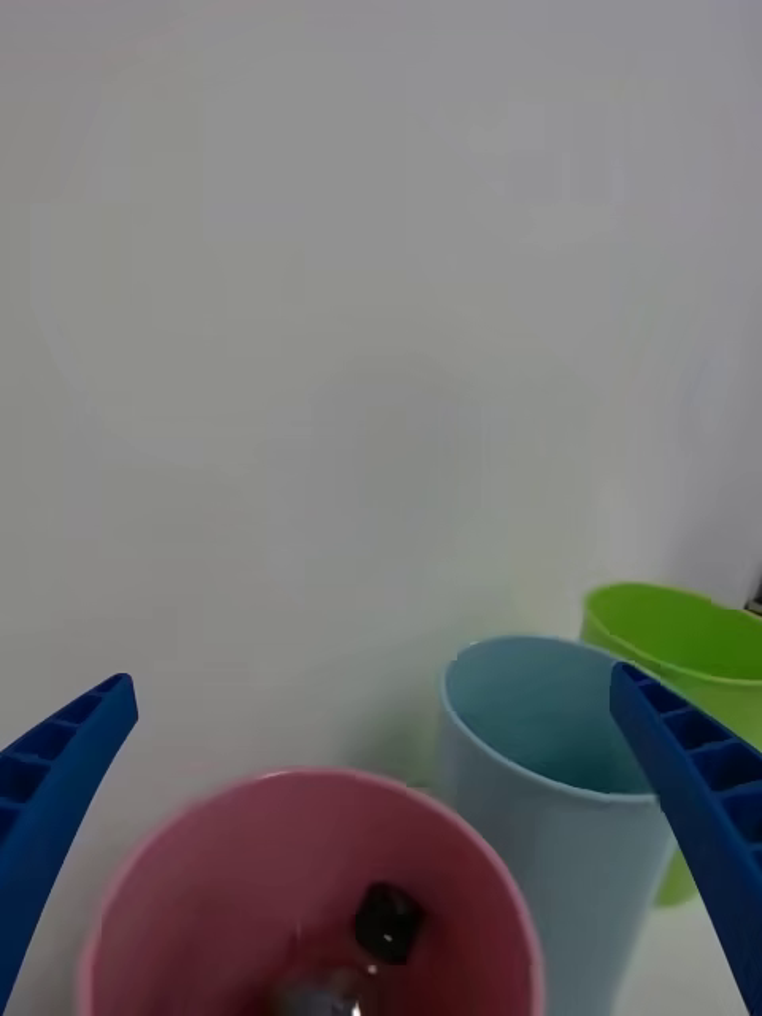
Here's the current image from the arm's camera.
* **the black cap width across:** 3.0 centimetres
